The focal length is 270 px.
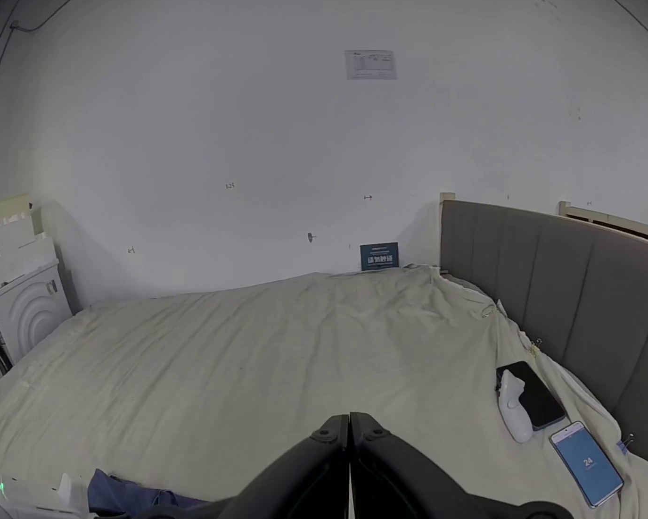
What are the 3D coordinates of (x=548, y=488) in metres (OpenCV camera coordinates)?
(0.299, 0.299, 0.174)

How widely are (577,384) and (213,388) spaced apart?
734mm

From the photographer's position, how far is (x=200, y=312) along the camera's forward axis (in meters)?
0.942

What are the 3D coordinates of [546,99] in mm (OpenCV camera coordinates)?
(1193, -976, 988)

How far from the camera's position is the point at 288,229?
1.216 meters

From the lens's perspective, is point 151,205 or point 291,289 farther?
point 151,205

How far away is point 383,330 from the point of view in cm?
65.3

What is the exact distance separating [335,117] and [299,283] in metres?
0.746

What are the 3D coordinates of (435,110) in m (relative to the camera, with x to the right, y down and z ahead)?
(0.492, -0.714, 1.069)

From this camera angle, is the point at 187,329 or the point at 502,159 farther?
the point at 502,159

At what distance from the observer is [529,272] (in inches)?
19.77

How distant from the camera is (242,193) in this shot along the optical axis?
1.180 meters

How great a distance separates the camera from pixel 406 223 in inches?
47.29

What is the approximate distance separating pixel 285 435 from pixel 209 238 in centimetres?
105.0

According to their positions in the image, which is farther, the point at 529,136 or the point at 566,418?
the point at 529,136

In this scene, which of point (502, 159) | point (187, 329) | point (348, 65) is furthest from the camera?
point (502, 159)

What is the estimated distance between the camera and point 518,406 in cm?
31.2

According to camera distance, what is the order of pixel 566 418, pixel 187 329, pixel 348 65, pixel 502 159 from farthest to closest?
pixel 502 159, pixel 348 65, pixel 187 329, pixel 566 418

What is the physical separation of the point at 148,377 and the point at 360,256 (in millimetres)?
977

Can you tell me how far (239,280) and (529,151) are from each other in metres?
1.650

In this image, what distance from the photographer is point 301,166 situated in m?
1.152

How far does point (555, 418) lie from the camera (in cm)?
27.1

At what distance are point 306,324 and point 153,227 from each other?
3.335 ft
